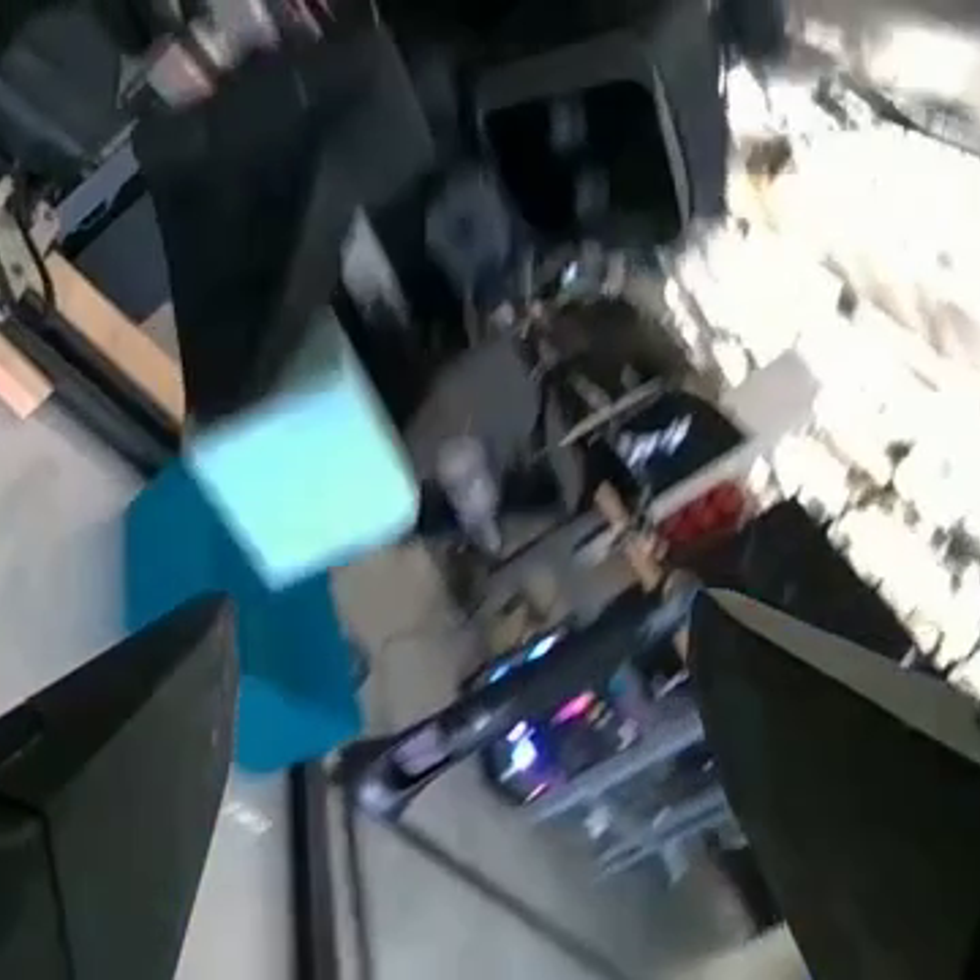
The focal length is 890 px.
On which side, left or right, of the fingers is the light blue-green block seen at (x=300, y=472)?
Left!

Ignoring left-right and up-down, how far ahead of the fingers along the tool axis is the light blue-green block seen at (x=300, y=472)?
4 centimetres in the pointing direction.

